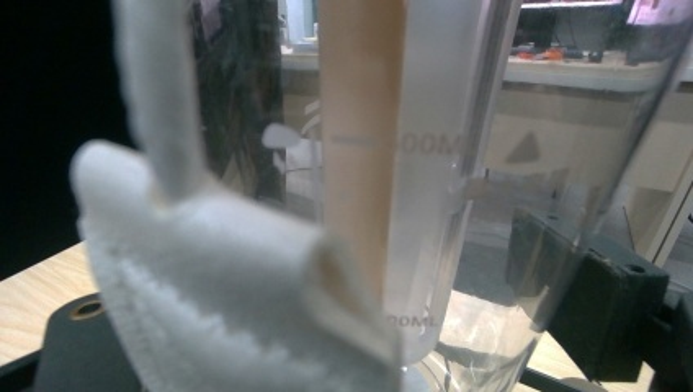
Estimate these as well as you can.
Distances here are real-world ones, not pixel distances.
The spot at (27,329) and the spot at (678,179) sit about 162.0 centimetres from each other.
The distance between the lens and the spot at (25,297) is 36.6 centimetres.
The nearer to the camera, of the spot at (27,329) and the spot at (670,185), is the spot at (27,329).
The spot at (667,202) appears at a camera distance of 118.2 centimetres.
